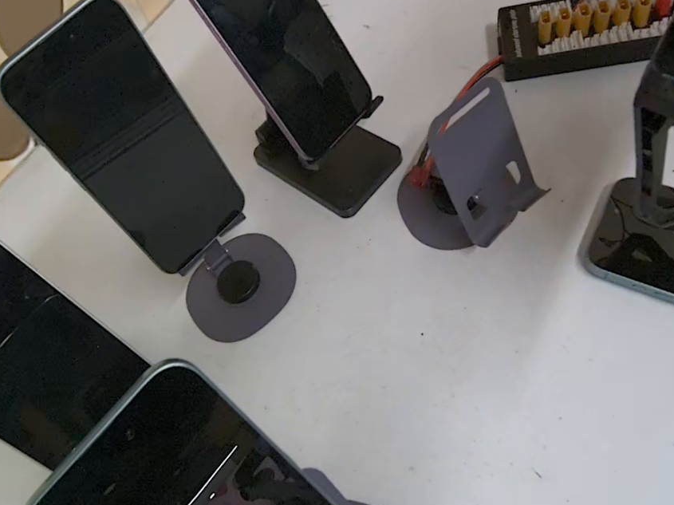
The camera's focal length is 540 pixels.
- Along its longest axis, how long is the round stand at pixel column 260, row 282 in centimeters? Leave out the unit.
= 8.2
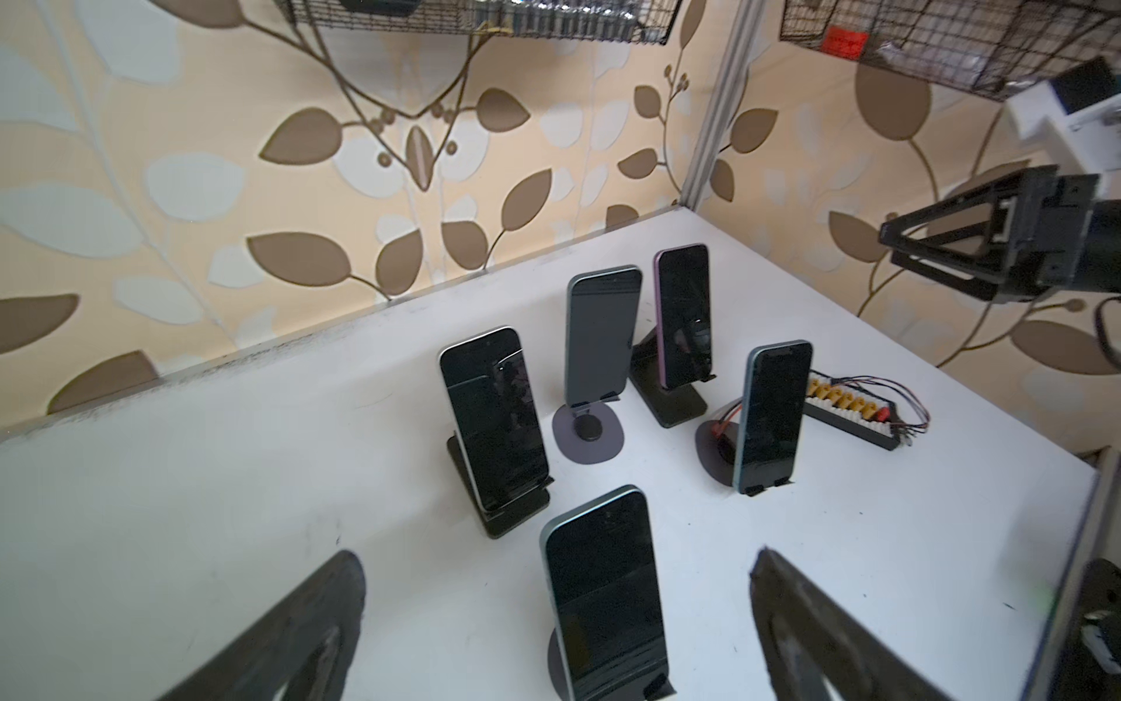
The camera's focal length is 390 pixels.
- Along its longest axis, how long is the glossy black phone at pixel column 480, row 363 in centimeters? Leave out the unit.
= 14.4
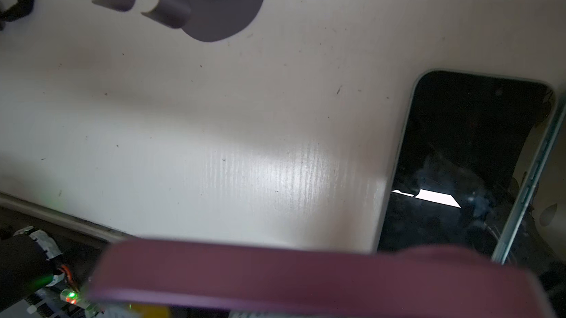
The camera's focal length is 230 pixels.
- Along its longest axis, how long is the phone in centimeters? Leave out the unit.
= 9.9
